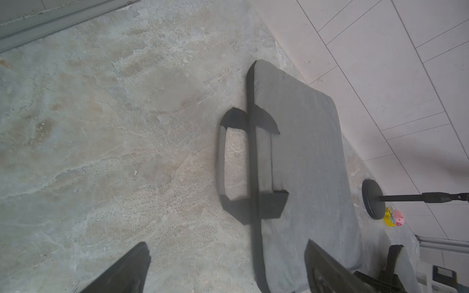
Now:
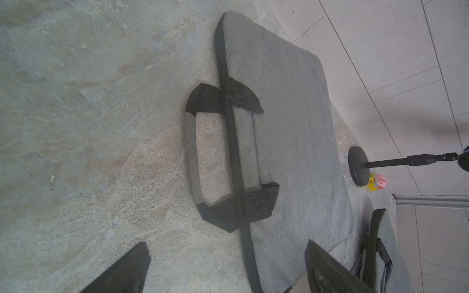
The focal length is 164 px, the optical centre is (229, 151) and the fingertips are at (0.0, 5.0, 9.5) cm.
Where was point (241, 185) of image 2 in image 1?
[256, 188]
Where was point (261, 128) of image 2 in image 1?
[277, 146]
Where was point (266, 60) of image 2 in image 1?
[285, 96]
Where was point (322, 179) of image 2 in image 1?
[330, 201]
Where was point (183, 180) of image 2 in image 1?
[216, 186]
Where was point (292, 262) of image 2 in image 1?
[297, 268]
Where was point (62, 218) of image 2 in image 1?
[137, 200]
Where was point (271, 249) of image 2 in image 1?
[278, 249]
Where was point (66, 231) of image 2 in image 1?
[139, 210]
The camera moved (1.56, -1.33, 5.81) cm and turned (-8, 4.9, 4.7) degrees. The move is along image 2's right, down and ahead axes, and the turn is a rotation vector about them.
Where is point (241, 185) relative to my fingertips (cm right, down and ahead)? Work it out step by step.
Match in image 1: (256, 188)
Lens distortion: small, but non-square pixels can throw off triangulation
Depth by eye ≈ 20.1 cm
Right of the camera ≈ 1.5 cm
Down from the camera ≈ 3.9 cm
From the fingertips = (right, down, depth) - fingertips = (1.5, 3.9, 20.1) - (0.0, 5.0, 9.5) = (1.5, -1.1, 10.6) cm
Between the fingers? no
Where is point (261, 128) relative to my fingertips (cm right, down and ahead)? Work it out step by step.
Match in image 1: (277, 146)
Lens distortion: small
With the camera's turn undone = (277, 146) rotated by (8, -4.9, -4.7) degrees = (261, 120)
Parallax in y = 120 - 128 = -8 px, too small to triangulate
Depth by eye ≈ 23.2 cm
Right of the camera ≈ 4.6 cm
Down from the camera ≈ -3.0 cm
From the fingertips = (right, down, depth) - fingertips = (4.6, -3.0, 23.2) - (0.0, 5.0, 9.5) = (4.6, -8.0, 13.7) cm
Between the fingers? no
